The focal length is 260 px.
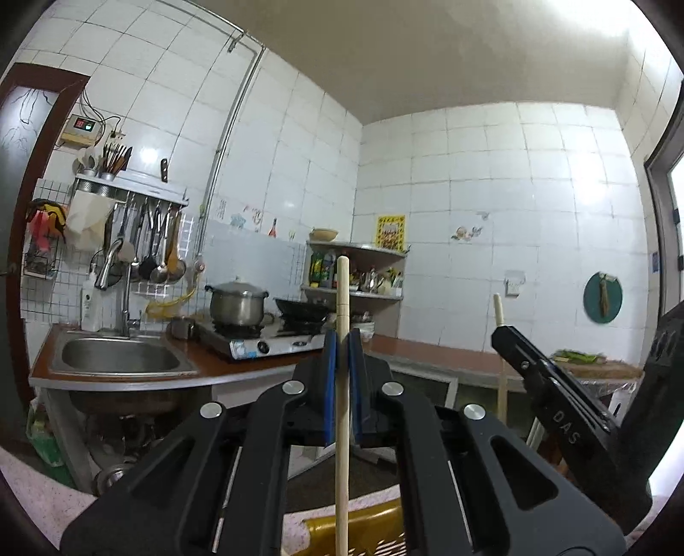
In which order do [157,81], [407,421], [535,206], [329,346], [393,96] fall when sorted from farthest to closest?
[393,96]
[535,206]
[157,81]
[329,346]
[407,421]

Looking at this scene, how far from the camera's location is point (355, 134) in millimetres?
2292

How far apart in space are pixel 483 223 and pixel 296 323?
4.636 ft

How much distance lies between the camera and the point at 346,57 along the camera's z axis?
146.3 cm

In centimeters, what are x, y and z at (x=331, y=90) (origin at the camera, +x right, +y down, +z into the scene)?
(-8.7, -156.4, 187.4)

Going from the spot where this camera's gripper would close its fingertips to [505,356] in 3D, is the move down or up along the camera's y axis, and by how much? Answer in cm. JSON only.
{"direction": "down", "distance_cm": 2.0}

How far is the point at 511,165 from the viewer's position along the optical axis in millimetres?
1540

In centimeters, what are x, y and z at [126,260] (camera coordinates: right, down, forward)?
(-81.5, -4.6, 75.5)

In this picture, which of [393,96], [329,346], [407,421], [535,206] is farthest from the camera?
[393,96]

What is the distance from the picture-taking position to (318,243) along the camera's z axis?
184.3 centimetres

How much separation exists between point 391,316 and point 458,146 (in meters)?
1.470

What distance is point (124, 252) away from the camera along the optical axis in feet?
2.404

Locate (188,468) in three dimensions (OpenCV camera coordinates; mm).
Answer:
(-38, 48, 43)

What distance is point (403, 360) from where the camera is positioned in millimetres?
1303

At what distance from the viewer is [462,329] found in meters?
1.663

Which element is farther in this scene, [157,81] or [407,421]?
[157,81]

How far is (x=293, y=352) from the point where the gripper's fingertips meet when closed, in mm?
1075

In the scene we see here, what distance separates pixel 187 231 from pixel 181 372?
29.78 inches

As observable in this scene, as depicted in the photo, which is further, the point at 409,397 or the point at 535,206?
the point at 535,206

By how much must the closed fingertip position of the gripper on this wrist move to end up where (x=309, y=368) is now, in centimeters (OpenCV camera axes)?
(-1.2, 0.1, -3.8)

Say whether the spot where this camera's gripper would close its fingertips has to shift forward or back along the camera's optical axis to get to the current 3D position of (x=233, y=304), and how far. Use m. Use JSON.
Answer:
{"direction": "forward", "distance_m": 0.878}

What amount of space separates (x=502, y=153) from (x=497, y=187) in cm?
29.7

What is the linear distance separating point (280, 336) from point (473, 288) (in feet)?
4.284

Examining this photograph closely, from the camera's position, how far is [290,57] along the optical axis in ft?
4.815

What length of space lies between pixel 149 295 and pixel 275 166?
110.1 cm

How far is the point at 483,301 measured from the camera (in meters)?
1.605

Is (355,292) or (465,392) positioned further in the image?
(355,292)
